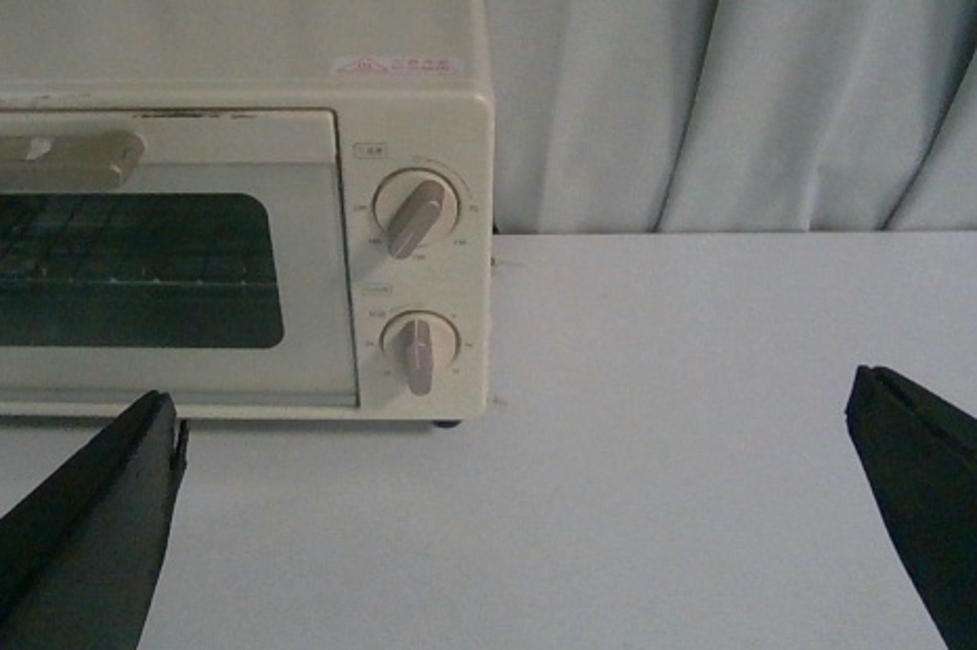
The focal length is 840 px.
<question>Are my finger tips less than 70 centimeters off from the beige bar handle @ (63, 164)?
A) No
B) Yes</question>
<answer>B</answer>
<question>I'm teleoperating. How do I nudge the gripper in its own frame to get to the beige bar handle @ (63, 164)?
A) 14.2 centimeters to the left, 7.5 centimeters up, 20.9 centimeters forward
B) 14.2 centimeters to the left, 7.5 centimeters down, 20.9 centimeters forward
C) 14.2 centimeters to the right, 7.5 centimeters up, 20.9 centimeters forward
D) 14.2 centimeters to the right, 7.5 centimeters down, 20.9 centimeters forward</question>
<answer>B</answer>
